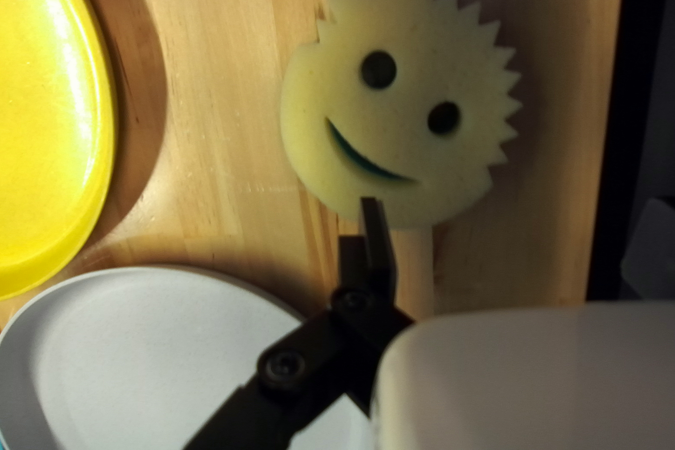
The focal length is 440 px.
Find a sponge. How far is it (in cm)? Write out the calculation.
Position in the image: (396, 125)
Edge pixels: (279, 114), (512, 114)
Apparent span = 512 - 279 = 233 px
Actual span ≈ 9.8 cm
Distance from the camera = focal length · actual span / apparent span = 440 · 9.8 / 233 = 18.5 cm
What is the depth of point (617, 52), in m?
0.20
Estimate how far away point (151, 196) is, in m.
0.25
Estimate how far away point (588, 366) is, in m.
0.07
